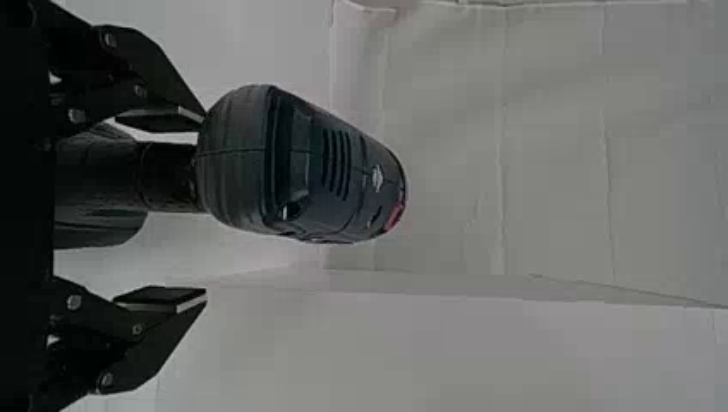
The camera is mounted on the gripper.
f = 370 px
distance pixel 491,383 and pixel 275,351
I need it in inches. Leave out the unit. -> 5.9
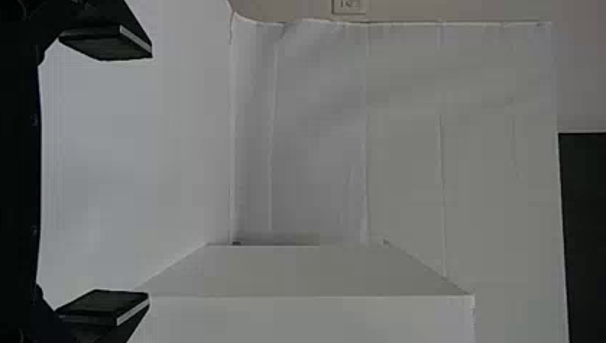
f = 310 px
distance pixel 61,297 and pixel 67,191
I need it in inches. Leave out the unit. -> 3.7
